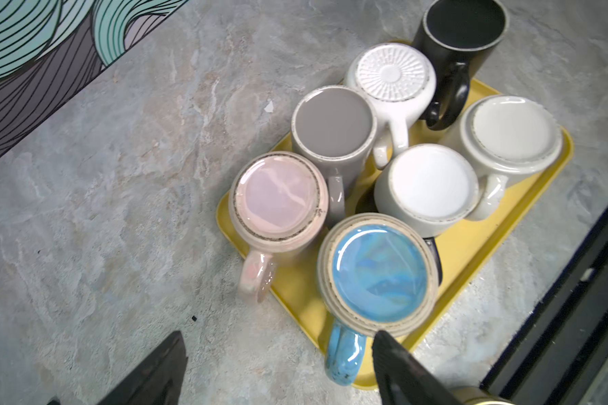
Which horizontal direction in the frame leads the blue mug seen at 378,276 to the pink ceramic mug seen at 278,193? left
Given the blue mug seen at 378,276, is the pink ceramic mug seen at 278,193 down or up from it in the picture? up
